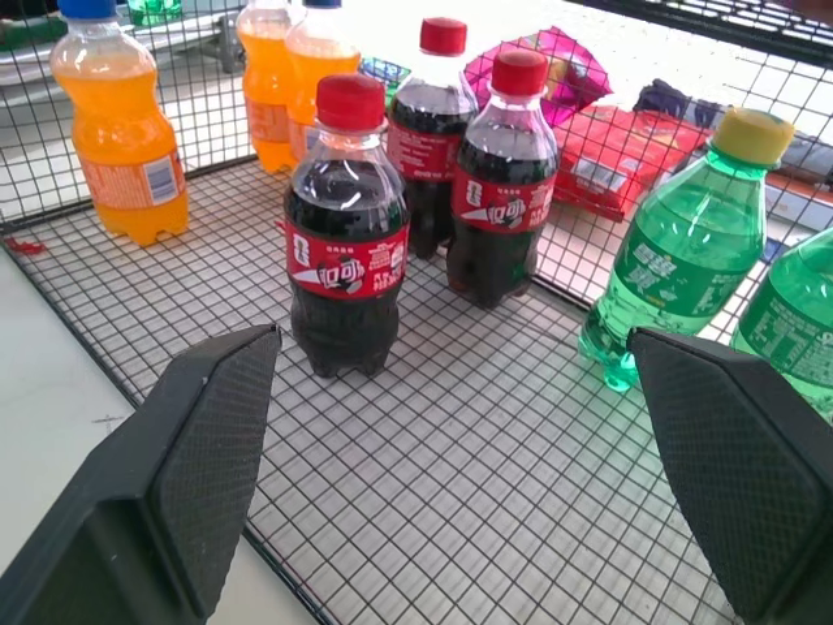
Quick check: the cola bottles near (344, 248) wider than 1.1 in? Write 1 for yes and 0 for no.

1

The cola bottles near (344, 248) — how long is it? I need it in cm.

14.8 cm

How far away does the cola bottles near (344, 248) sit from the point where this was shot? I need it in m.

0.239 m

